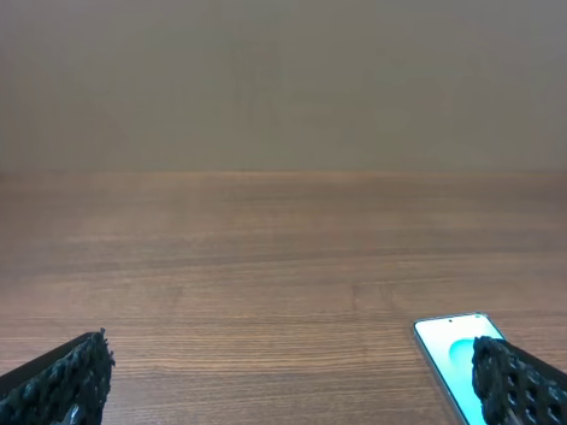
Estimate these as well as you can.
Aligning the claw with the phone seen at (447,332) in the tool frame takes 123 mm to the right and 155 mm down.
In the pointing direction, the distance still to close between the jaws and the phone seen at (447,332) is 177 mm.
